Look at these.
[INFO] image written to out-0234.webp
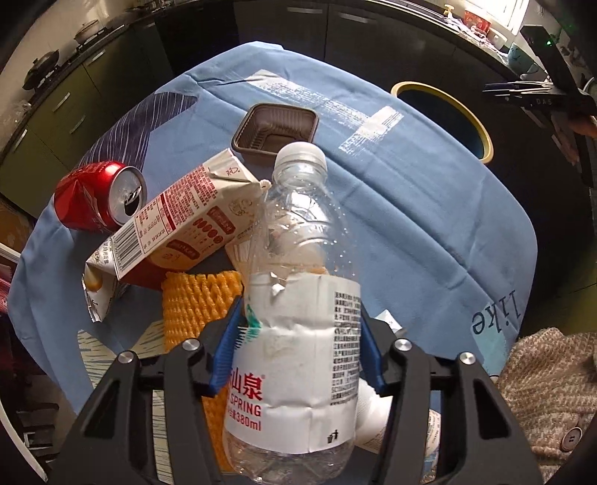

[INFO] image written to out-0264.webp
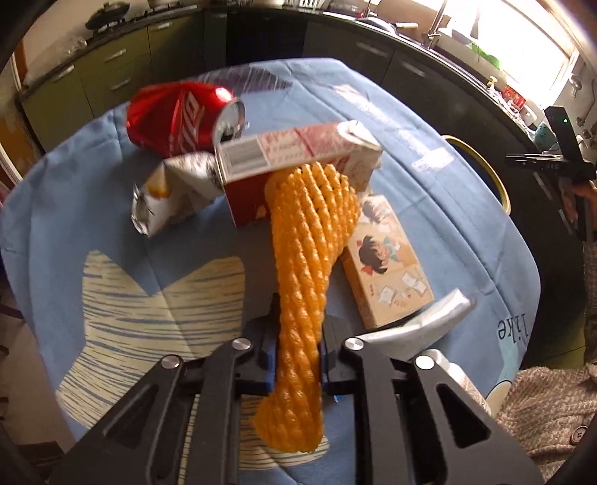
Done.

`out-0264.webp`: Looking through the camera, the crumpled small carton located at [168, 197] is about 137 mm away.
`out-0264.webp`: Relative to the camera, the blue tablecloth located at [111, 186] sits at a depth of 165 mm.
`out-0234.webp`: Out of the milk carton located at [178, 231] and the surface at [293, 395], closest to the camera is the surface at [293, 395].
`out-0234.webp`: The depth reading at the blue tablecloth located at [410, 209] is 193 mm.
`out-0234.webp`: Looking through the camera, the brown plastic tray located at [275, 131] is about 215 mm away.
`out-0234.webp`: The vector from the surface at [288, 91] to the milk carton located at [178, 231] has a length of 236 mm.
